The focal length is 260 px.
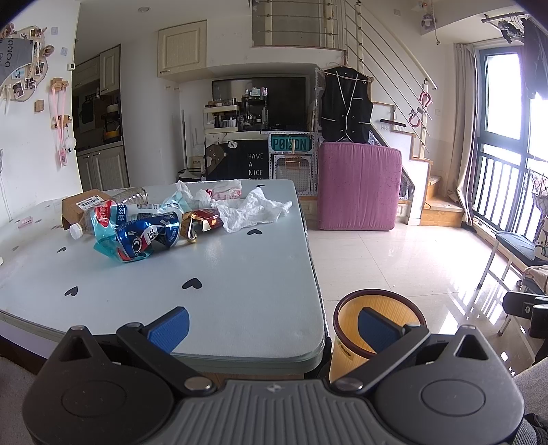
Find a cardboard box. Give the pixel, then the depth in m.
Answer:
(82, 205), 0.479 m

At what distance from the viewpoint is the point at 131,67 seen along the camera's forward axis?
5.590 feet

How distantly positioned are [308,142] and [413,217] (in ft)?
4.398

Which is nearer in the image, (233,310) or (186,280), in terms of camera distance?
(233,310)

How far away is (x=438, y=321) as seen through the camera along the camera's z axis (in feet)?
4.008

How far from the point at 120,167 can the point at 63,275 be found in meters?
2.417

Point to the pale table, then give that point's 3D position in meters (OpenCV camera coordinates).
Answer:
(240,294), at (-0.041, 0.056, 0.308)

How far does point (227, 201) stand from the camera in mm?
575

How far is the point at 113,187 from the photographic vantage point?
232.4 cm

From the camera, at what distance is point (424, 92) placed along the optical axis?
5.802 ft

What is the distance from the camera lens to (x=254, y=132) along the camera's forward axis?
214.6 centimetres

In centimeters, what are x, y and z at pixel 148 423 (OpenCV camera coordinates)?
(-3.0, 4.1, 4.5)

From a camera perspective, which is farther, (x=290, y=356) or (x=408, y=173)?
(x=408, y=173)

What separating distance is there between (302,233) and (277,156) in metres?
1.884

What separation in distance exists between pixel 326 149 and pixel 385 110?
2.365 ft

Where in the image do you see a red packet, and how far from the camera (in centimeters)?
[206,219], 45.0 centimeters

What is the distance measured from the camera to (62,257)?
0.394m

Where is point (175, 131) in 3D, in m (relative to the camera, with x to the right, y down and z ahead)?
(-1.036, -1.249, 2.372)

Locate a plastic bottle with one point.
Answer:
[89,223]

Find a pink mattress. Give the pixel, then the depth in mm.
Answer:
(358, 187), 2060 mm

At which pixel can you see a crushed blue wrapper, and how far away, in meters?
(144, 238), 0.359 meters

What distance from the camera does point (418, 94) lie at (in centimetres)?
180.2

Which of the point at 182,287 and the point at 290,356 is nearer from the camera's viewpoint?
the point at 290,356
